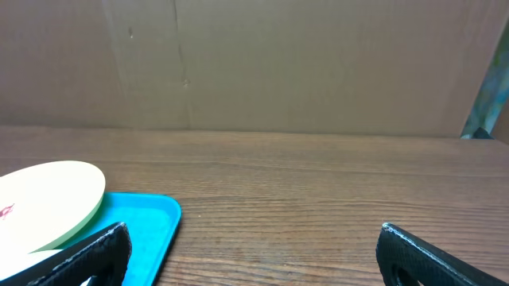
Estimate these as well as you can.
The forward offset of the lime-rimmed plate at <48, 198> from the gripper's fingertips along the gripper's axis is 23cm.
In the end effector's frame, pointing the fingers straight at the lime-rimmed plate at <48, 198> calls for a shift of 30cm to the left and 16cm down.
